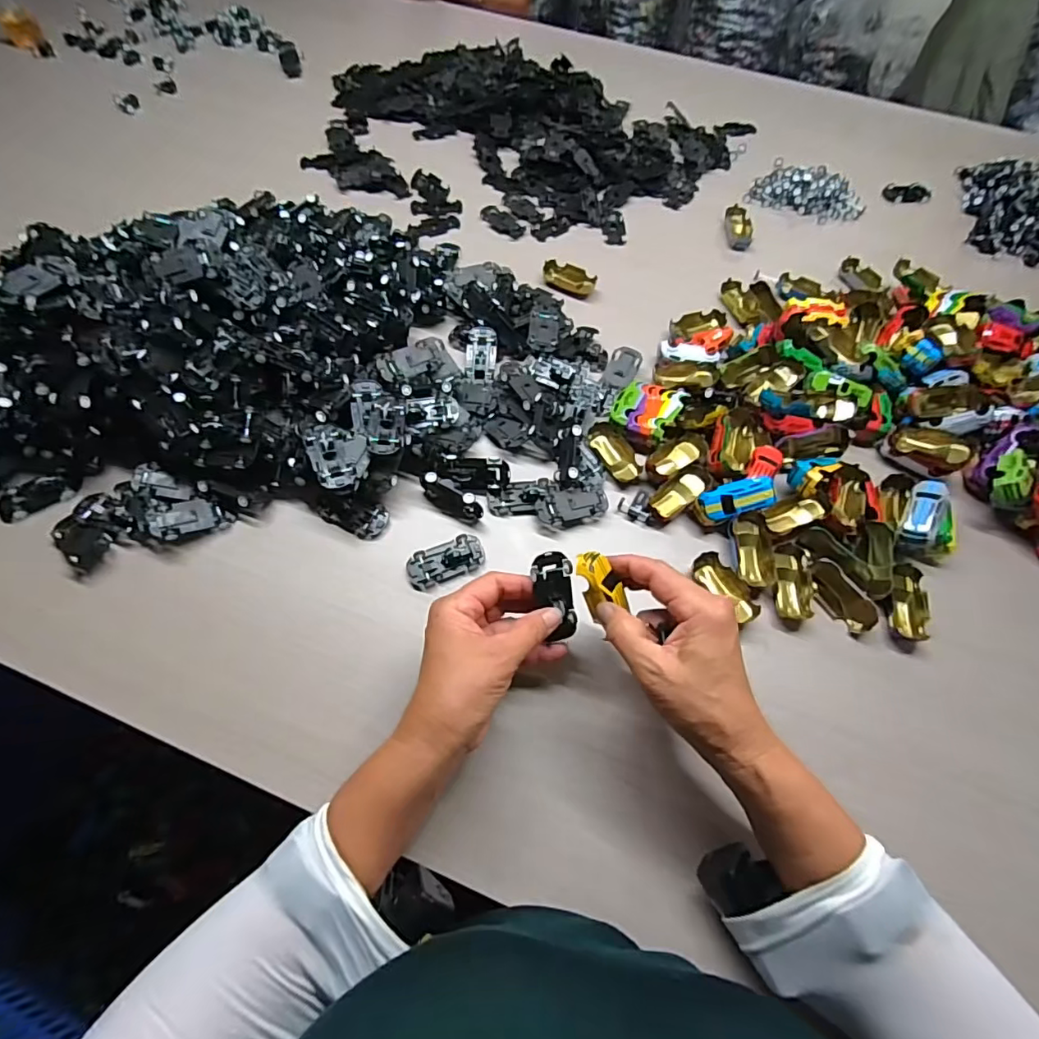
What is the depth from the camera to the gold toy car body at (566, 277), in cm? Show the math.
Opposite edges: (542, 269), (595, 290)
Real size across the line of sight ≈ 6.7 cm
Apparent size = √((595 − 542)² + (290 − 269)²) = 57 px
Focal length ≈ 520 px
Distance = focal length × real size ÷ apparent size = 520 × 6.7 ÷ 57 = 61.1 cm
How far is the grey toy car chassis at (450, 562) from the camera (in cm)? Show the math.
Opposite edges: (407, 577), (482, 547)
Real size across the line of sight ≈ 6.9 cm
Apparent size = √((482 − 407)² + (577 − 547)²) = 81 px
Distance = focal length × real size ÷ apparent size = 520 × 6.9 ÷ 81 = 44.3 cm
